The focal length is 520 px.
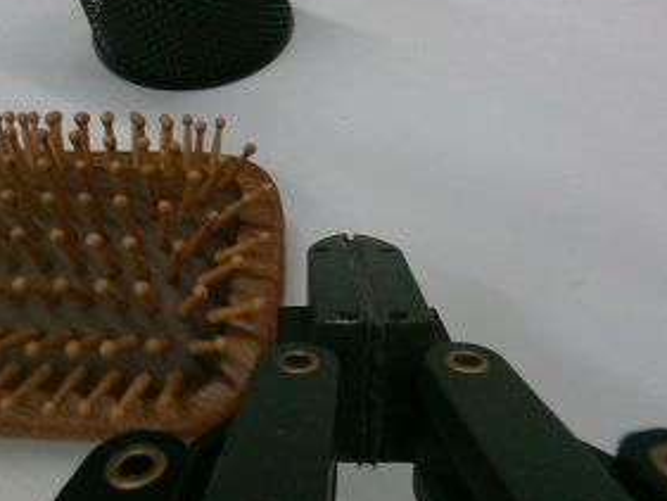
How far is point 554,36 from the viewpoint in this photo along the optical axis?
0.214 metres

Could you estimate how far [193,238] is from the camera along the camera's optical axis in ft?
0.393

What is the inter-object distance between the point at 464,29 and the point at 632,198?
98mm

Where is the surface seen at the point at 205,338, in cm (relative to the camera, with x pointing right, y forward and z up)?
(-2.5, 10.1, -1.7)

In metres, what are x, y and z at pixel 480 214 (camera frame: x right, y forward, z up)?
(0.045, 0.161, 0.011)

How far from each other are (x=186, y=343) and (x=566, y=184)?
13.0cm

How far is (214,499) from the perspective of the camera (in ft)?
0.151

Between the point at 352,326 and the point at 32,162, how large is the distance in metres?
0.094

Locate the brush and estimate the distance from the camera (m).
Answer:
(17, 283), 0.098 m

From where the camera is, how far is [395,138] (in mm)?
179

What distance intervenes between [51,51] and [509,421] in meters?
0.221

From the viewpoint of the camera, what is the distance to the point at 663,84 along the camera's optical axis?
198 mm

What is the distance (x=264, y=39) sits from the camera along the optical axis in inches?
7.55

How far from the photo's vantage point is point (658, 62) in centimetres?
20.5

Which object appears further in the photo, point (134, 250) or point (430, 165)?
point (430, 165)

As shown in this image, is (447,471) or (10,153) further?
(10,153)

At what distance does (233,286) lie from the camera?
0.365 ft

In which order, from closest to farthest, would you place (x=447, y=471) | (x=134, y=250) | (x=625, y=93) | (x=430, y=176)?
(x=447, y=471) → (x=134, y=250) → (x=430, y=176) → (x=625, y=93)

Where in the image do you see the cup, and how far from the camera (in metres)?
(191, 22), 0.171 metres
